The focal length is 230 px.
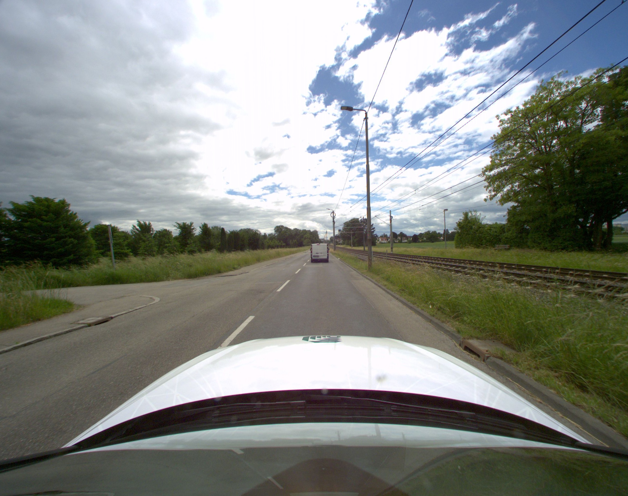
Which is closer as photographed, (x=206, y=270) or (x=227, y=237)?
(x=206, y=270)

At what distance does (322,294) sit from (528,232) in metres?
29.5

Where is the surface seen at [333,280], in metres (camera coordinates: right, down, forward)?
(0.73, 1.55, 10.96)

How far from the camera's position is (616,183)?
1772cm

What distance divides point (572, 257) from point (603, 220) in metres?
11.9

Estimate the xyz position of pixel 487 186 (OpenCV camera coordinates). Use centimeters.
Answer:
(1683, -588, 2333)

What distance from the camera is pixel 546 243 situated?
2213cm

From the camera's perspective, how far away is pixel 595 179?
704 inches

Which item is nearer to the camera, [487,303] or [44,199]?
[487,303]

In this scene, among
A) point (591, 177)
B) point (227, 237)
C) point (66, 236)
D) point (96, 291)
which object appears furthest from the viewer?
point (227, 237)

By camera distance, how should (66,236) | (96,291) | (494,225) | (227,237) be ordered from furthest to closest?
(227,237)
(494,225)
(66,236)
(96,291)

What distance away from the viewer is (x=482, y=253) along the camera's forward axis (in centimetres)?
2360

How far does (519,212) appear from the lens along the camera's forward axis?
86.2 ft

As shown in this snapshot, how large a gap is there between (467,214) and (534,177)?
10304 mm

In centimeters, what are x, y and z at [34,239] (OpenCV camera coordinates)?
(-1581, -42, 1307)

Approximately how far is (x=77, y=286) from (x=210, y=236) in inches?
847

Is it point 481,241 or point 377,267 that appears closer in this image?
point 377,267

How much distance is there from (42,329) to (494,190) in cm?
3076

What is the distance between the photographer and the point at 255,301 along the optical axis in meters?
6.82

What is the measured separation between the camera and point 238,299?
7228 mm

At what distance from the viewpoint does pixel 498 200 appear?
25.0 m

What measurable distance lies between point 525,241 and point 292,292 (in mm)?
30146

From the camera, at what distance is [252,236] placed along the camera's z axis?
4554 cm
